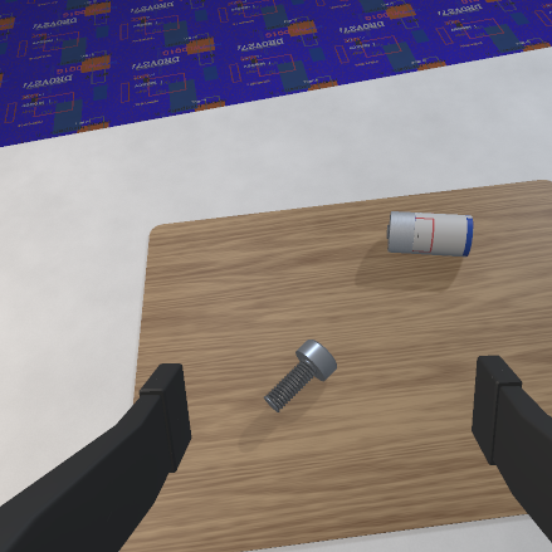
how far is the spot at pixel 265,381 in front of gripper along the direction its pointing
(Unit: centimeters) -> Approximately 12cm.
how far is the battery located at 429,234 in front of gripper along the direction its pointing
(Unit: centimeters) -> Approximately 16cm.
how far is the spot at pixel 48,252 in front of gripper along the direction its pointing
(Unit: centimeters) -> Approximately 20cm.
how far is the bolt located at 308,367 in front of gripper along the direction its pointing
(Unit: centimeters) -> Approximately 11cm.
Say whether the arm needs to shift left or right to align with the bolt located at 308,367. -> Left.
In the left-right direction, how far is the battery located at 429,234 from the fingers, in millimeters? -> Right by 62mm.
